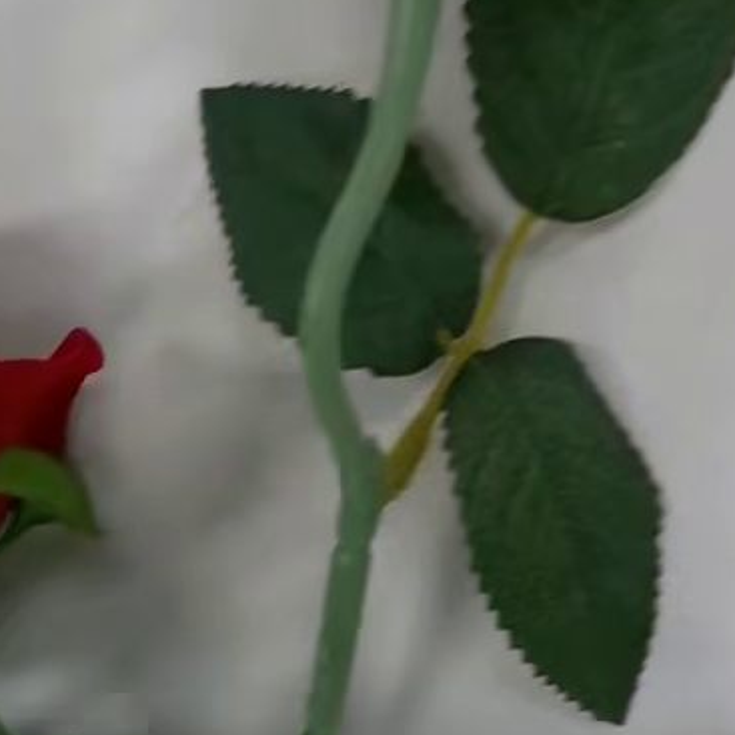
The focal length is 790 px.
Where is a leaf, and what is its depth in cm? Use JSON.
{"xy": [561, 525], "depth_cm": 11.1}
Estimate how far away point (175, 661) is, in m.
0.135
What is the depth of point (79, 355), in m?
0.132
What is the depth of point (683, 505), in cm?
11.5
